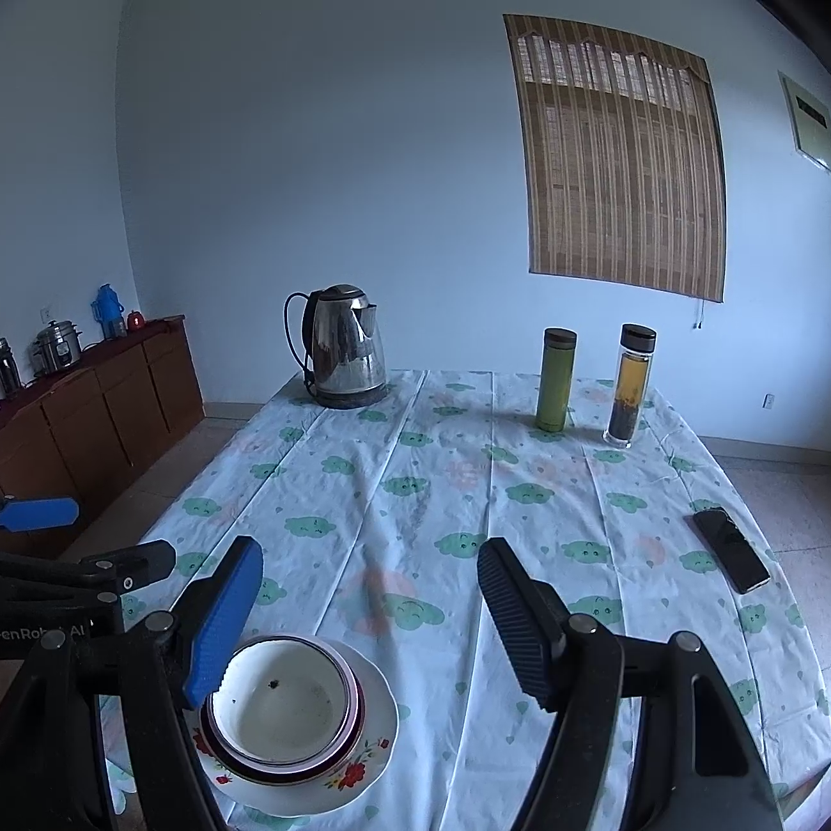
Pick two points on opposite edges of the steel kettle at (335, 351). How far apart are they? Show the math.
Actual size ≈ 25.8 cm
Endpoints: (326, 288), (344, 408)
Size in pixels = √((344 - 326)² + (408 - 288)²) = 121 px
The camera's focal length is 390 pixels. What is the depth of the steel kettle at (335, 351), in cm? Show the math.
Depth = focal length · actual size / size in pixels = 390 · 25.8 / 121 = 83.2 cm
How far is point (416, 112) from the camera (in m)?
1.46
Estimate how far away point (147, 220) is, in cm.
210.2
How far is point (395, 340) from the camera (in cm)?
214.4
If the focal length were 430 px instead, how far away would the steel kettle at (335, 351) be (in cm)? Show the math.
Depth = focal length · actual size / size in pixels = 430 · 25.8 / 121 = 91.7 cm
